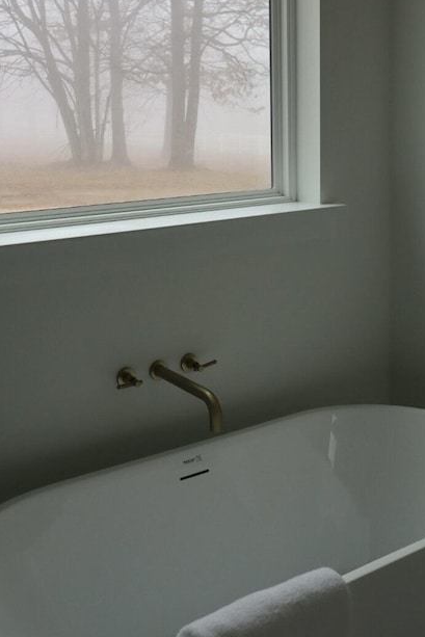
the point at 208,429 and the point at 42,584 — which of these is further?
the point at 208,429

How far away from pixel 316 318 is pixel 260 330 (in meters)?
0.22

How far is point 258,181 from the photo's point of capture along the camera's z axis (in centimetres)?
259

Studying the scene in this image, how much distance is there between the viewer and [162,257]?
2.22m

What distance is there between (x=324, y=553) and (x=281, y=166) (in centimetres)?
115

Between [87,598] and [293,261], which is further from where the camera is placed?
[293,261]

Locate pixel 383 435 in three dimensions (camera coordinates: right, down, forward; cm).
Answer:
(49, 34, 245)

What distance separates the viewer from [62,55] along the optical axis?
216cm

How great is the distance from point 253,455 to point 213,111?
998 millimetres

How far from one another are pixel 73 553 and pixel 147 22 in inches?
55.2

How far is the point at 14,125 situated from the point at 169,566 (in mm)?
1203

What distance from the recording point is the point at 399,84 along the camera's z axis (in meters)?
2.59

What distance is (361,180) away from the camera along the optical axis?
262cm

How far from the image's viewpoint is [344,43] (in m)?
2.48

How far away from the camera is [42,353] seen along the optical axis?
2129mm

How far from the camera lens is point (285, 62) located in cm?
252

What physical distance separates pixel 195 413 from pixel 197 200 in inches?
24.4

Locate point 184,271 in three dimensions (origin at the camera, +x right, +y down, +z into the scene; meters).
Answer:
(-0.08, -0.13, 2.32)

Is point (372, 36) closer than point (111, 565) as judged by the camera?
No

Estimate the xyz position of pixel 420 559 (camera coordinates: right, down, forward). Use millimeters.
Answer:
(425, 491, 1761)

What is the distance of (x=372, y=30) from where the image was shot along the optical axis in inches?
99.9
